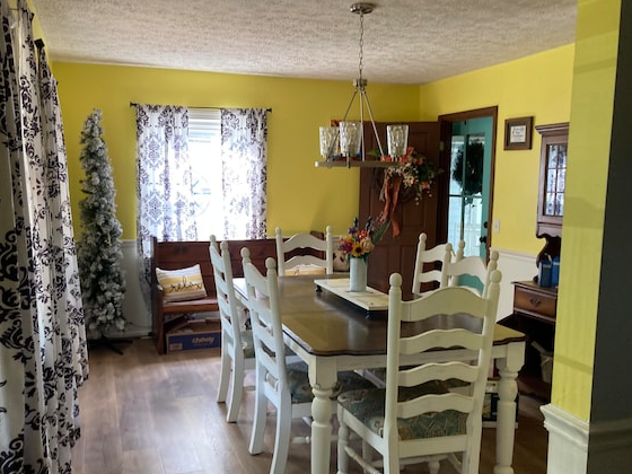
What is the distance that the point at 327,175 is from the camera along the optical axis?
19.8ft

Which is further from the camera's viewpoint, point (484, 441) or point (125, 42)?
point (125, 42)

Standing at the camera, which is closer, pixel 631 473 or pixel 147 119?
pixel 631 473

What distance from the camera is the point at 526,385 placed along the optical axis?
161 inches

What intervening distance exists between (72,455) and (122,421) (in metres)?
0.48

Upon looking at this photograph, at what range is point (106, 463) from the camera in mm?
3036

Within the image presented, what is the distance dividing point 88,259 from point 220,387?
1814 mm

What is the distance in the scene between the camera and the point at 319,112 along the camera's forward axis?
5.95 metres

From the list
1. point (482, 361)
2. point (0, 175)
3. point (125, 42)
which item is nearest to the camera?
point (0, 175)

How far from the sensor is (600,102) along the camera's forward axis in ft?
4.38

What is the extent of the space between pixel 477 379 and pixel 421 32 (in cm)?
248

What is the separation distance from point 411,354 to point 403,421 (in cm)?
27

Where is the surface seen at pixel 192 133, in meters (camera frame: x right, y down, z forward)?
(-1.15, -0.96, 5.50)

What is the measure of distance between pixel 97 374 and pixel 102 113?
222 cm

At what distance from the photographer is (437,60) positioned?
4.93 metres

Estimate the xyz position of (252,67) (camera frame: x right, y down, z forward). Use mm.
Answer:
(-566, -1505, 5284)

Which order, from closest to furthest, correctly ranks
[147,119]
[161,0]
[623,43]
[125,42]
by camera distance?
[623,43] < [161,0] < [125,42] < [147,119]

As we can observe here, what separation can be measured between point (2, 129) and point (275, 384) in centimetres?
181

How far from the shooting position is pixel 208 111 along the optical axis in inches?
217

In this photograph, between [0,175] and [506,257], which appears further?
[506,257]

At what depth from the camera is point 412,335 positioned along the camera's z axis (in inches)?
103

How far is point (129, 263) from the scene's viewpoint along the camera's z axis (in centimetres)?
542

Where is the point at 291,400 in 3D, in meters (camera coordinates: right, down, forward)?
(-0.12, 0.78, 2.82)
